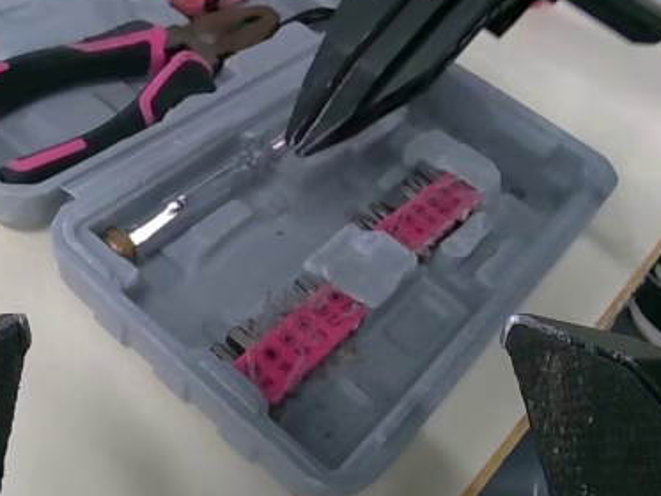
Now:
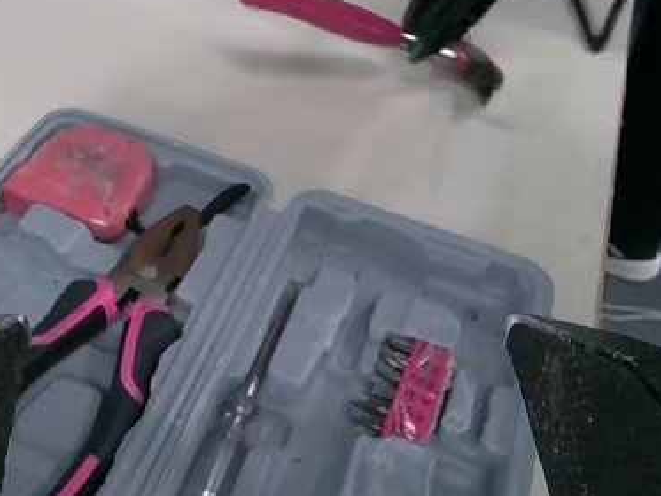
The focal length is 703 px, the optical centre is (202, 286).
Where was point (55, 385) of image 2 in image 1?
[79, 93]
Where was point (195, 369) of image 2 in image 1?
[212, 116]
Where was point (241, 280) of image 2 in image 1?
[292, 71]
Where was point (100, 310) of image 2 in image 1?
[146, 46]
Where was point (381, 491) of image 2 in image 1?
[349, 270]
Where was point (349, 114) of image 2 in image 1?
hidden
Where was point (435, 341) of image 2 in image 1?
[465, 178]
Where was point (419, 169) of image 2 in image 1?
[522, 71]
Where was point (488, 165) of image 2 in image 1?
[599, 93]
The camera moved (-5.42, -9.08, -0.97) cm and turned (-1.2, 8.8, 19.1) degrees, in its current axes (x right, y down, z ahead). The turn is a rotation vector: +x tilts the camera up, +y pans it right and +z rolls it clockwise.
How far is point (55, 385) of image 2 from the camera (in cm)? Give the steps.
In image 1: (79, 93)
Lens distortion: small
Without the rotation = (79, 93) rotated by (1.2, -8.8, -19.1) degrees = (-98, 140)
Disparity in y = 140 - 385 = -245 px
Pixels from centre = 140 - 286 = -146 px
Depth = (focal length × move down - pixels from centre × move ahead) / disparity = (703 × (-9.08) - (-146) × (-0.97)) / (-245) = (-6383.24 - 141.62) / (-245) = -6524.86 / (-245) = 26.6 cm
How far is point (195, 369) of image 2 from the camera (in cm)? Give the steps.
In image 1: (212, 116)
Lens distortion: small
Without the rotation = (212, 116) rotated by (1.2, -8.8, -19.1) degrees = (45, 122)
Disparity in y = 122 - 369 = -247 px
Pixels from centre = 122 - 286 = -164 px
Depth = (focal length × move down - pixels from centre × move ahead) / disparity = (703 × (-9.08) - (-164) × (-0.97)) / (-247) = (-6383.24 - 159.08) / (-247) = -6542.32 / (-247) = 26.5 cm
